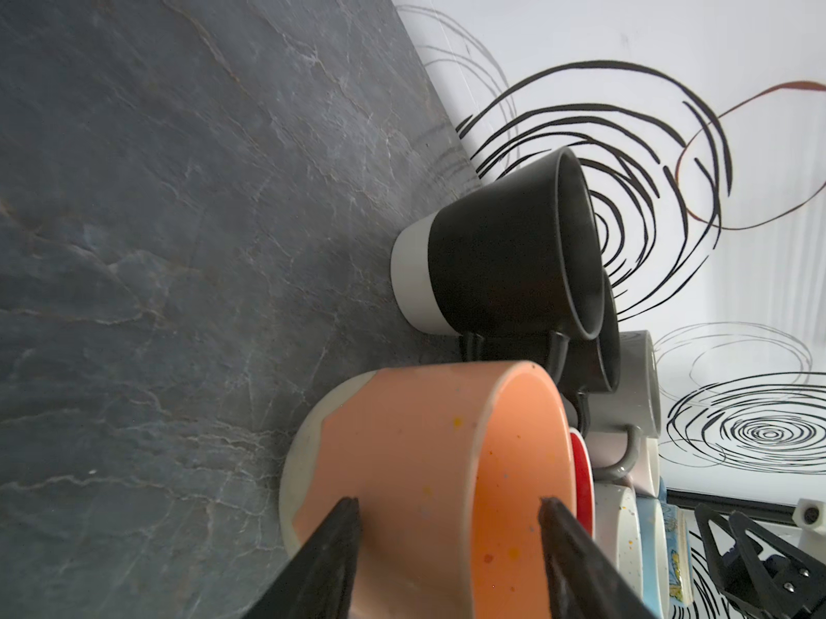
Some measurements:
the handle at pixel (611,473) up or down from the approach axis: Down.
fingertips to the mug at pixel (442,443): 19 millimeters.
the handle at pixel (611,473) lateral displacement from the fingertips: Right 115 millimeters.
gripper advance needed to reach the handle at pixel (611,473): 109 millimeters.
